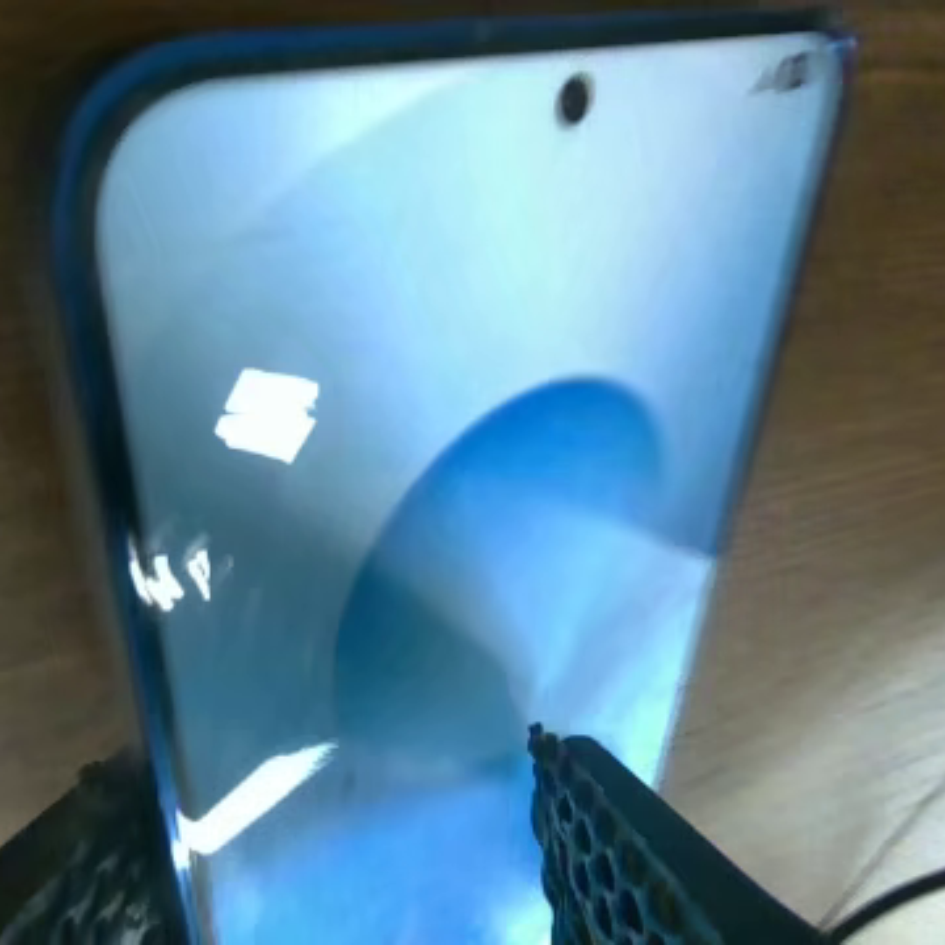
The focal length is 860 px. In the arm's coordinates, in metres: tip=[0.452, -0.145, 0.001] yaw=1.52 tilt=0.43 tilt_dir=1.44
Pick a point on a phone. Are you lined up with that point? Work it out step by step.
Phone: at (429, 237)
Spot straight below the gripper: (348, 731)
Gap right in the image: about 0.008 m
Gap up in the image: about 0.056 m
Image right, in the arm's axes = (cos(yaw), sin(yaw)) = (cos(1.52), sin(1.52)) = (0.051, 0.999)
Image up, in the arm's axes = (-sin(yaw), cos(yaw)) = (-0.999, 0.051)
Move = gap right * image right + gap up * image up = 0.008 * (0.051, 0.999) + 0.056 * (-0.999, 0.051) = (-0.056, 0.011) m
Target = tip + move = (0.452, -0.145) + (-0.056, 0.011) = (0.396, -0.134) m
Length of the move = sqrt((-0.056)^2 + 0.011^2) = 0.057 m
Lined up (within 0.02 m)? 0.057 >= 0.02, so no
